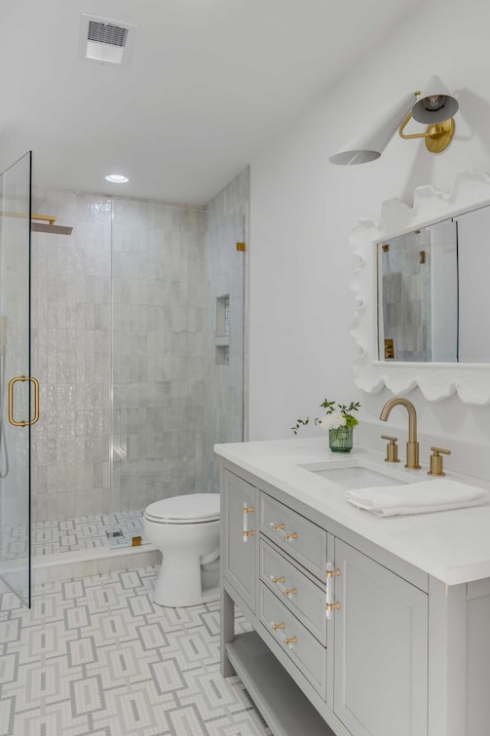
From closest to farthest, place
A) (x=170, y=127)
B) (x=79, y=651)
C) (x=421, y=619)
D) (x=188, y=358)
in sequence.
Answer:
(x=421, y=619) → (x=79, y=651) → (x=170, y=127) → (x=188, y=358)

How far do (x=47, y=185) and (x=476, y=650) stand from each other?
147 inches

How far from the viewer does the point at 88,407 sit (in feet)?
13.0

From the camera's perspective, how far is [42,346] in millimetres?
3826

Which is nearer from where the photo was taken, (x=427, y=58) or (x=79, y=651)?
(x=427, y=58)

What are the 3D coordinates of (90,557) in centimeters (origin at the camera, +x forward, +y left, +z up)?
(306, 88, -108)

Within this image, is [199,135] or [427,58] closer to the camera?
[427,58]

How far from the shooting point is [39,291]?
3805 millimetres

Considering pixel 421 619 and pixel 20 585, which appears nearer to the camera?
pixel 421 619

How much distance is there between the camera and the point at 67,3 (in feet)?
5.82

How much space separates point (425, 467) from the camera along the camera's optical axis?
165 centimetres

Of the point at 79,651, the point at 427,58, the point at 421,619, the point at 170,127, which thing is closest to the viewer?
the point at 421,619

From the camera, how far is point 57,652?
2.23m

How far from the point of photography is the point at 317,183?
243cm

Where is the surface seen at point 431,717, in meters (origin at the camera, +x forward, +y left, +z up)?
(0.95, -0.34, -0.63)

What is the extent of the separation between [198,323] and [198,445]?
767 mm

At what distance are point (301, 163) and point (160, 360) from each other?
1418mm

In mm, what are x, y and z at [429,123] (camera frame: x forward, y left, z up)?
(1551, -552, 733)

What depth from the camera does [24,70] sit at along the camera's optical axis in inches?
86.6

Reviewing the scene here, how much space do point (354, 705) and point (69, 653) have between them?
4.80 feet

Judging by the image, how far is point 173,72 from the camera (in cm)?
219

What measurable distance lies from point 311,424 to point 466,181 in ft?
4.40

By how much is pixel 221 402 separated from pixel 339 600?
6.98 feet
